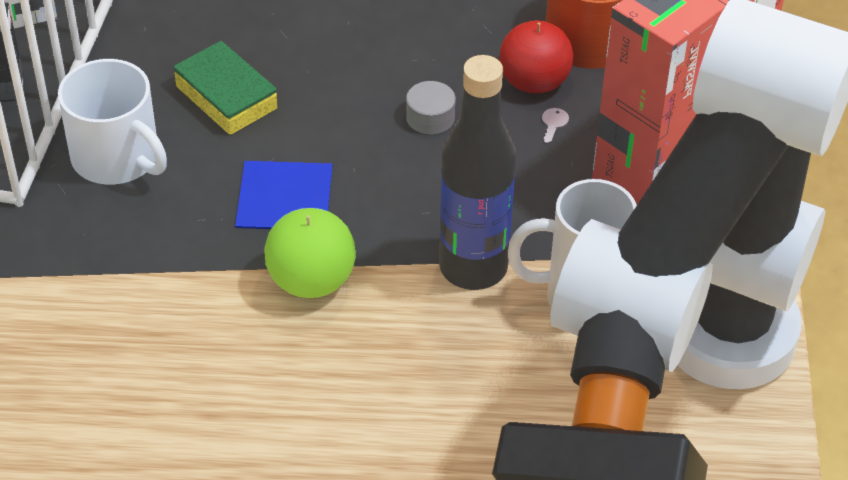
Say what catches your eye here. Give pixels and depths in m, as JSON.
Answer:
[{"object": "key", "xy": [554, 122], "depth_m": 1.676}, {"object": "tile", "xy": [280, 191], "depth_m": 1.615}]

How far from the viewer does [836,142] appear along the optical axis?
251.9 centimetres

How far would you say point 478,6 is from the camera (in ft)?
5.863

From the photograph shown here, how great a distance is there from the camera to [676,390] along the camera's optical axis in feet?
4.846

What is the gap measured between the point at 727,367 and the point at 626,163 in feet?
0.683

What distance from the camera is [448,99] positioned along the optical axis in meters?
1.661

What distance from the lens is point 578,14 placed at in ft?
5.521

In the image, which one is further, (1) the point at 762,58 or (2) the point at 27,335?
(2) the point at 27,335

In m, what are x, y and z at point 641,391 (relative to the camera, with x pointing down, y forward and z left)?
(0.107, 1.275, -0.154)

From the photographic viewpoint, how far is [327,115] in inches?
66.27

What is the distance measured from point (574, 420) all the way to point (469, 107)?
27.5cm

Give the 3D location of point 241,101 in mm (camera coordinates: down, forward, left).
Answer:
(-127, 1656, 168)

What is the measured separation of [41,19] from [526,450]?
2.488ft

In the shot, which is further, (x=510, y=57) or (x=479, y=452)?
(x=510, y=57)

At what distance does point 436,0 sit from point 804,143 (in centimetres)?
63.9

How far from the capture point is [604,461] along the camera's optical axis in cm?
123.9

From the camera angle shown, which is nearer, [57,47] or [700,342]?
[700,342]

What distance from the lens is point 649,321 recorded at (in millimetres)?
1277
